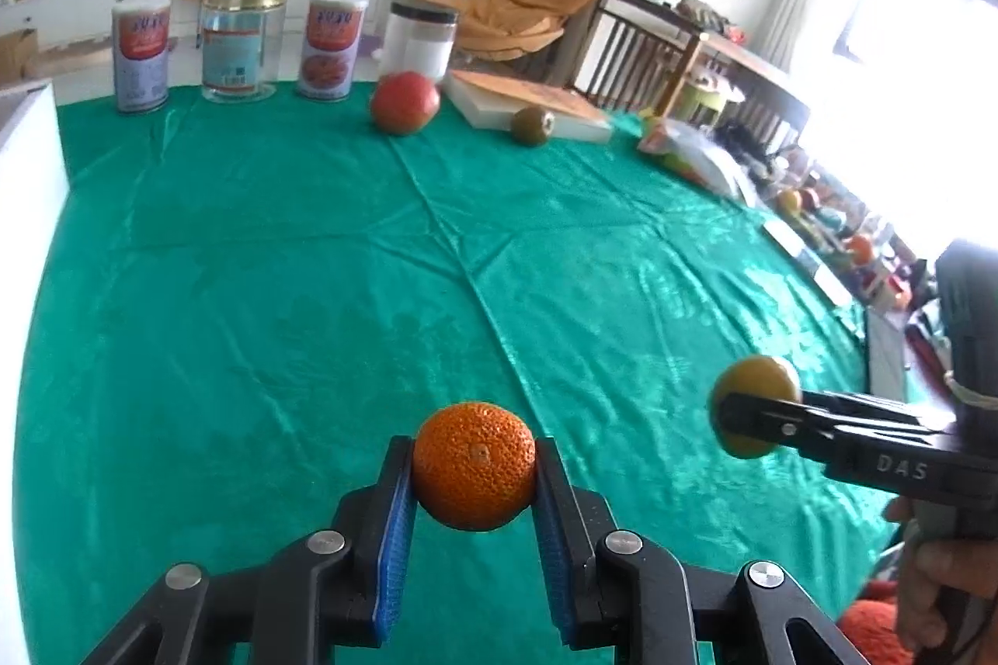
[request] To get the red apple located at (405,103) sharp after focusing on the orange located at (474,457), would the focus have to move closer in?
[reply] no
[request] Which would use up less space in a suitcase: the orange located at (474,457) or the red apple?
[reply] the orange
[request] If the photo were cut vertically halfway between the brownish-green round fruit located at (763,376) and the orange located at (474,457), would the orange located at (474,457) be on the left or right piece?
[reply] left
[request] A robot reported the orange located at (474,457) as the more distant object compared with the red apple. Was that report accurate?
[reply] no
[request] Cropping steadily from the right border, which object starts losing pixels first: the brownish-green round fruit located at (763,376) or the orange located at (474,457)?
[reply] the brownish-green round fruit
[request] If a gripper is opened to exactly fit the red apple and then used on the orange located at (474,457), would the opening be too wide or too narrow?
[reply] too wide
